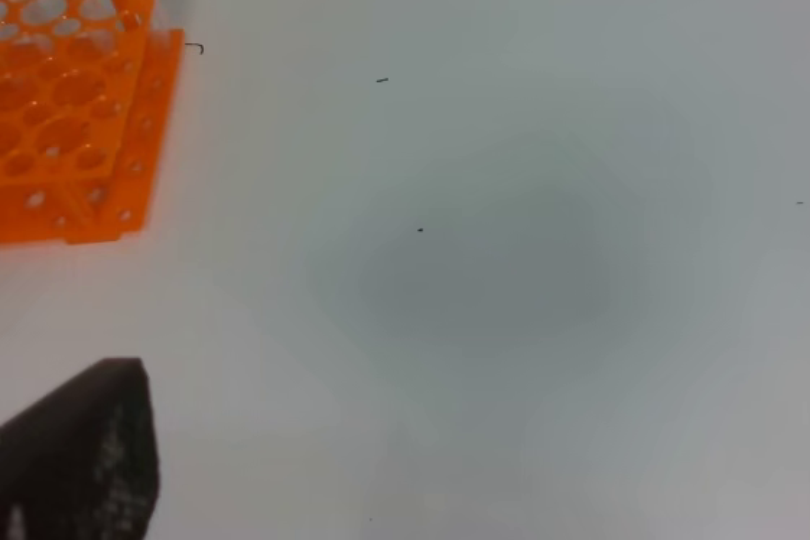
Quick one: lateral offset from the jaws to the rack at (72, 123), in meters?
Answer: Left 0.208 meters
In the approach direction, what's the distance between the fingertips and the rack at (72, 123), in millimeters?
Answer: 347 millimeters
